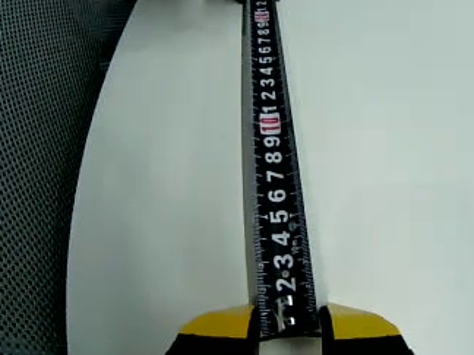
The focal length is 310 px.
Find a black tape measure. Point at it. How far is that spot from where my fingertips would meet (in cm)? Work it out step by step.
Where the fingertips would meet: at (289, 304), depth: about 12.5 cm
Black tape measure: at (287, 307), depth: about 11.3 cm
Forward = object depth - fingertip depth = 11.3 - 12.5 = -1.2 cm
Right of the fingertips: about -0.1 cm
Down from the fingertips: about -0.5 cm
Straight-line distance = sqrt(forward^2 + right^2 + down^2) = sqrt((-1.2)^2 + (-0.1)^2 + (-0.5)^2) = 1.3 cm
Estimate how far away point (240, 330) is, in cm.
8.4
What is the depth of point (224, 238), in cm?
14.4
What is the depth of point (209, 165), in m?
0.163
